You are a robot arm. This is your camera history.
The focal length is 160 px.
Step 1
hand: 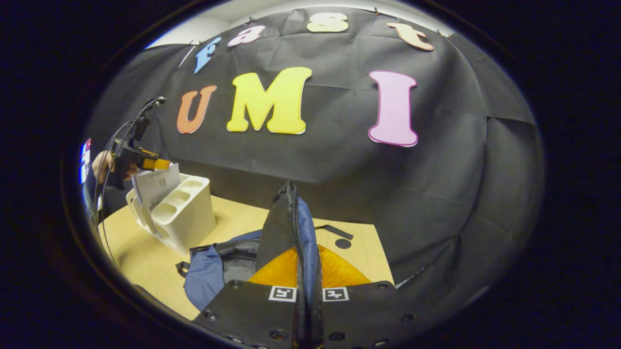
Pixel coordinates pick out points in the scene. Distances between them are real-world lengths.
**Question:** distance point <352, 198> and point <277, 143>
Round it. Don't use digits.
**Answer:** thirty-five centimetres

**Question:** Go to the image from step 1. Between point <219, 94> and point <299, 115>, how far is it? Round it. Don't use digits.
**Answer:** forty-four centimetres

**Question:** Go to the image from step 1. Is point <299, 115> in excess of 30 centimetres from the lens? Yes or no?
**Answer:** yes

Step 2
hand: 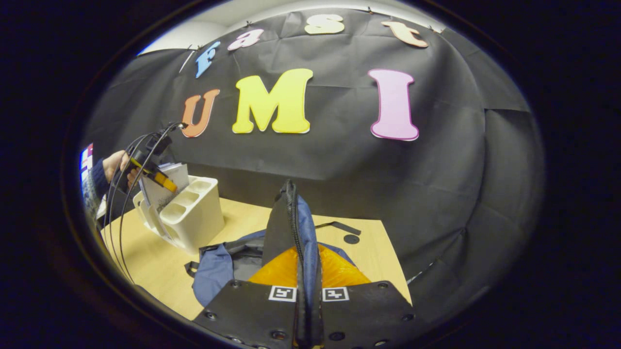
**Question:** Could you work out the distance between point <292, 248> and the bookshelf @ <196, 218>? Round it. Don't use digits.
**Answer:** thirty-eight centimetres

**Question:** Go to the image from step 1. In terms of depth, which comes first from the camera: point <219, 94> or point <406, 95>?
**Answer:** point <406, 95>

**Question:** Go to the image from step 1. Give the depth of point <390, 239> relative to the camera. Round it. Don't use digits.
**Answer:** fifty-seven centimetres

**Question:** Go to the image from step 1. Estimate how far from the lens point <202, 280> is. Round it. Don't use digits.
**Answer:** twenty-five centimetres

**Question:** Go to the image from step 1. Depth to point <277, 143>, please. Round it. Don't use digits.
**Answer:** fifty-five centimetres

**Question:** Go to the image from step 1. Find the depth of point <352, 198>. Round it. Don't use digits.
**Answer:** fifty-seven centimetres

